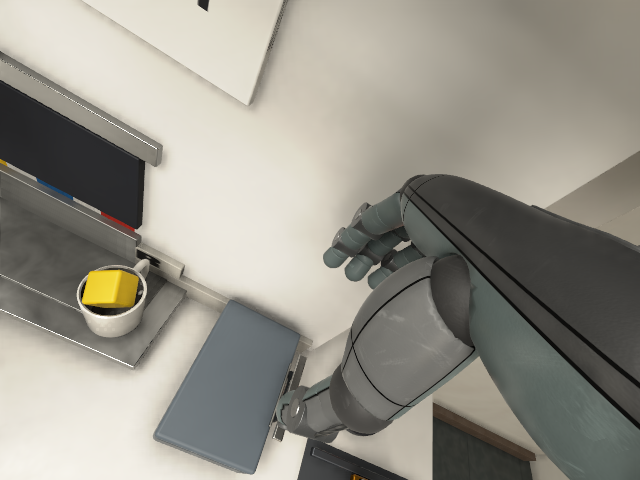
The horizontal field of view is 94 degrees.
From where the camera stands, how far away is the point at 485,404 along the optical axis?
157.3 cm

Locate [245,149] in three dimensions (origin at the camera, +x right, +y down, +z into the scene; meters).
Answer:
(-0.079, -0.096, 0.317)

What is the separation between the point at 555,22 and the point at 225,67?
0.775ft

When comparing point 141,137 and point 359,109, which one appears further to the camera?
point 141,137

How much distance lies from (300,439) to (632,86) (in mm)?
621

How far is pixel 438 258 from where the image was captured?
97 mm

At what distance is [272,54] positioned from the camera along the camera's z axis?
24.4 centimetres

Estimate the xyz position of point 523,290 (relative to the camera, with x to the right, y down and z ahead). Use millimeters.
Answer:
(43, 11, 63)

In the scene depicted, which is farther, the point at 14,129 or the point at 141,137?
the point at 14,129

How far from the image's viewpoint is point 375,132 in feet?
0.877

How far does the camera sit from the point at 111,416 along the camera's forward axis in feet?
1.434

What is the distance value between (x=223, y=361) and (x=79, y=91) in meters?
0.399

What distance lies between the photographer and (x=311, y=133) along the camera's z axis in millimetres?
284

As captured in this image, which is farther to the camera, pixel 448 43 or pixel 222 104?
pixel 222 104

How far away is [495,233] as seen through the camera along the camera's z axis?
78 millimetres

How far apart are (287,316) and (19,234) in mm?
456

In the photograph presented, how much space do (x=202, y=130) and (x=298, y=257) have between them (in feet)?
0.656

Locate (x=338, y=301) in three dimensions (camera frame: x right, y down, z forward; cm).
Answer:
(2.9, 9.8, 47.3)

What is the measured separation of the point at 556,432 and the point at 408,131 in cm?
24.5

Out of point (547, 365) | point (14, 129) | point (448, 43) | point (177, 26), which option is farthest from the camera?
point (14, 129)

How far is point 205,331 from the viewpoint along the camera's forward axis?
55.9 centimetres

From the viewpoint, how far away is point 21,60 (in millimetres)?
312

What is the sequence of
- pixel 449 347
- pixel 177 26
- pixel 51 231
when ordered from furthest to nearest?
pixel 51 231, pixel 177 26, pixel 449 347
